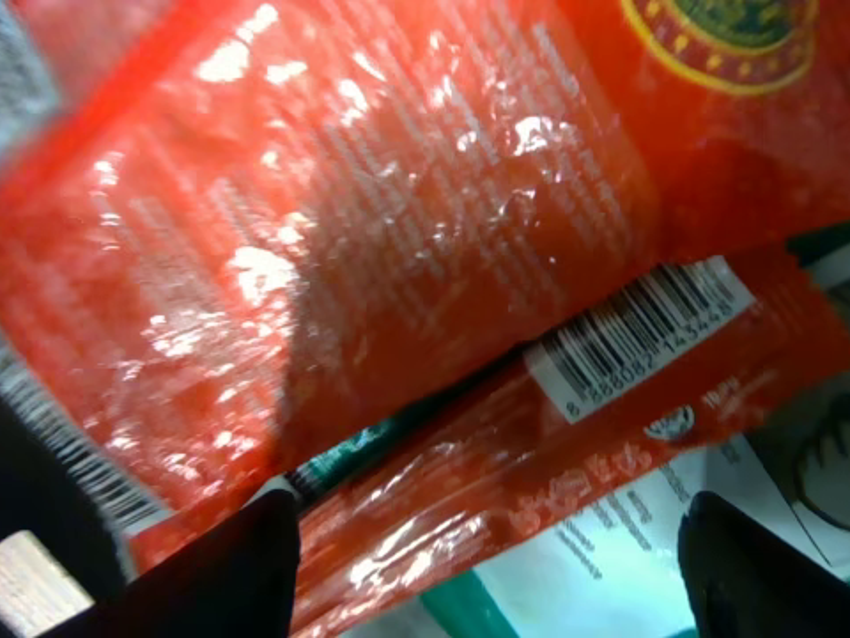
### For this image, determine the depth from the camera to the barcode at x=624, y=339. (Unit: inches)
Roughly 3.0 inches.

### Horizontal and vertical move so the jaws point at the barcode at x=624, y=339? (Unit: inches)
Right: 0.8 inches; up: 1.4 inches.

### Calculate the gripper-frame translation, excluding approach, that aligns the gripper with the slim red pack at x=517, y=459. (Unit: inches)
Right: 0.2 inches; up: 0.6 inches.

